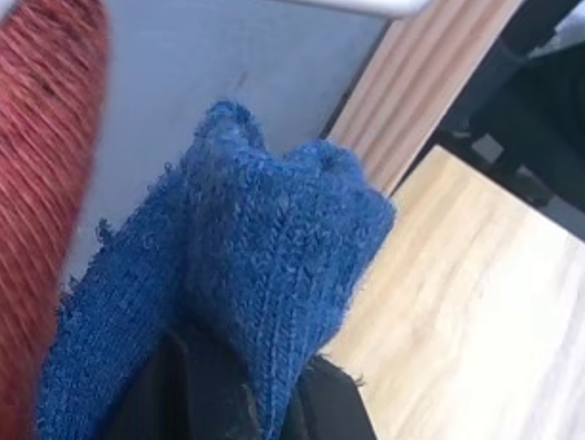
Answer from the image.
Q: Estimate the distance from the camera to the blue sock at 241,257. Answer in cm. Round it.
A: 8 centimetres
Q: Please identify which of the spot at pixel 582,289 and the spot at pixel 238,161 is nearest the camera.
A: the spot at pixel 238,161
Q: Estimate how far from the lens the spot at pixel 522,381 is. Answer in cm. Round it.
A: 41 centimetres
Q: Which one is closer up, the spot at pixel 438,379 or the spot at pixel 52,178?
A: the spot at pixel 52,178
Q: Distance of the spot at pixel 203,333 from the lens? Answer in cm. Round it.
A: 8 centimetres
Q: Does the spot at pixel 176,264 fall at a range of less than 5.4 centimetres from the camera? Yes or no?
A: no
